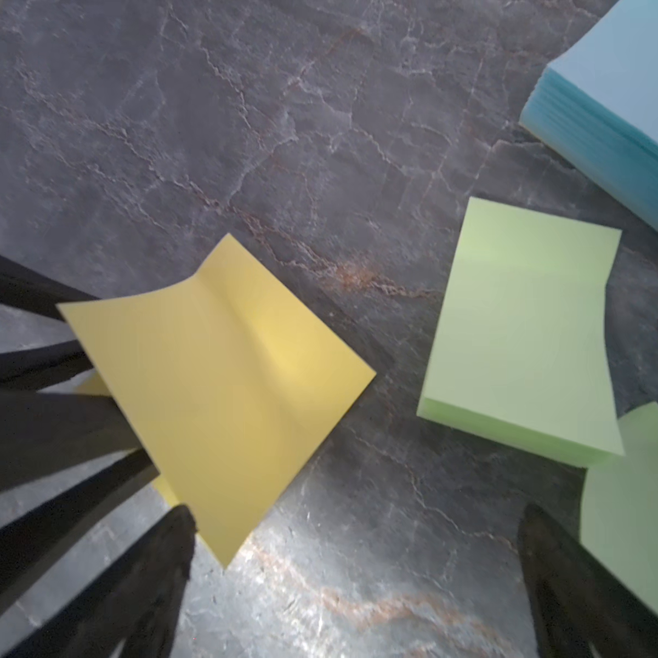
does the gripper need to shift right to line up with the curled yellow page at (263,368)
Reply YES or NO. NO
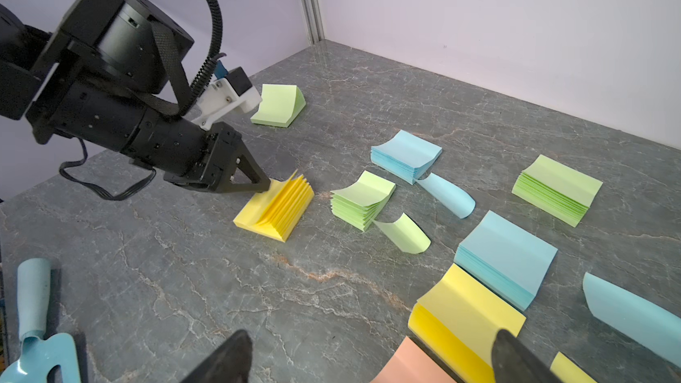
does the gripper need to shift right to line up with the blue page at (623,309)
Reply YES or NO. YES
